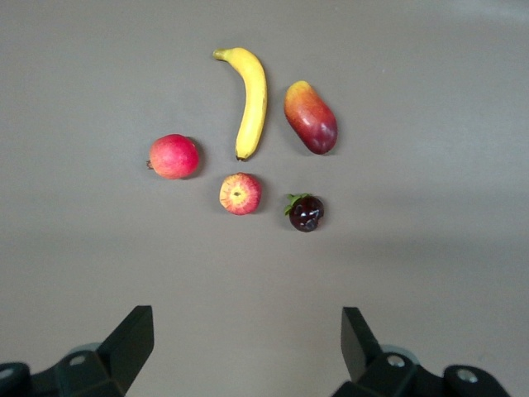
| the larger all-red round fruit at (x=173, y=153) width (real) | 8 centimeters. |
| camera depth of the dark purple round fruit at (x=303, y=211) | 52 centimeters. |
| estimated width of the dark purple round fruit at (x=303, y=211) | 6 centimeters. |
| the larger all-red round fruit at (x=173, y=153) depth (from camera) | 51 centimeters. |
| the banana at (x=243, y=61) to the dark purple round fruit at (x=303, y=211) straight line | 26 centimeters. |
